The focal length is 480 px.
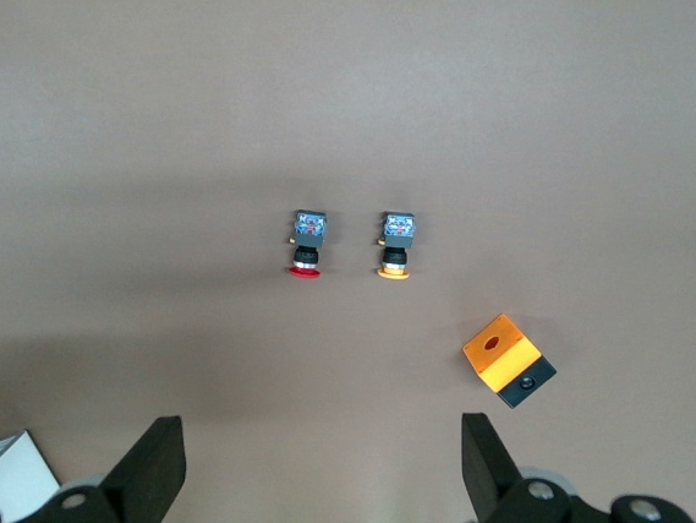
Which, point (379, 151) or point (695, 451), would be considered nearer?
point (379, 151)

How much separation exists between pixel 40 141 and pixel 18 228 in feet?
0.36

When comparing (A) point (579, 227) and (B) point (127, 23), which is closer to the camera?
(B) point (127, 23)

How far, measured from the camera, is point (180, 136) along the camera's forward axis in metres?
0.54

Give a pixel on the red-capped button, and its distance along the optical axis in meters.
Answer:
(307, 244), 0.553 meters

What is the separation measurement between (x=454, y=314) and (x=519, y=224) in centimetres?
13.9

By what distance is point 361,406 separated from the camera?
2.119 ft

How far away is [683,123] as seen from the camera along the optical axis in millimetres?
556

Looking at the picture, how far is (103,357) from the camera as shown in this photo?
0.61 metres

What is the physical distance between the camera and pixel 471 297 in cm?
60.8

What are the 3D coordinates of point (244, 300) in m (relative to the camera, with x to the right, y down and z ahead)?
(-0.131, 0.049, 0.599)

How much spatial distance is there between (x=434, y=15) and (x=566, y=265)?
34.4 centimetres

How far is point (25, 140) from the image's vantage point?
21.17 inches

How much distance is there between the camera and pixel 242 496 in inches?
26.75

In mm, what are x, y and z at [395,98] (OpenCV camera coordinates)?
(55, -187, 538)

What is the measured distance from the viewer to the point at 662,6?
51.9 centimetres

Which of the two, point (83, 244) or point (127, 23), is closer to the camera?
point (127, 23)

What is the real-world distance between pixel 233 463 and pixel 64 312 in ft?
0.98
